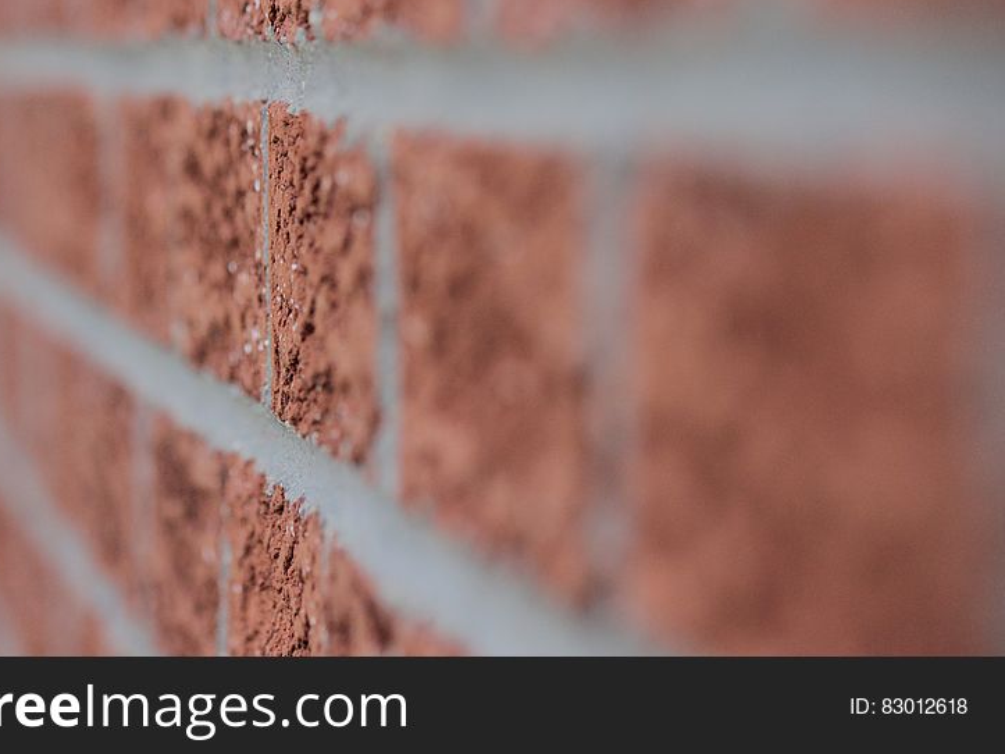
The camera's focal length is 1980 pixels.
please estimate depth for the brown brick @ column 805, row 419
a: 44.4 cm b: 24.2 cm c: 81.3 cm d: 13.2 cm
b: 24.2 cm
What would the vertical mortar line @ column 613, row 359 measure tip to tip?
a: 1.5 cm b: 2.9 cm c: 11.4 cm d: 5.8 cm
d: 5.8 cm
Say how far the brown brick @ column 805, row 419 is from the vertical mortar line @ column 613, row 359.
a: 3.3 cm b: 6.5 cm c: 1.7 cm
a: 3.3 cm
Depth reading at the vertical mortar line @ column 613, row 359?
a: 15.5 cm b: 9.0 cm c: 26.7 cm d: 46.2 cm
c: 26.7 cm
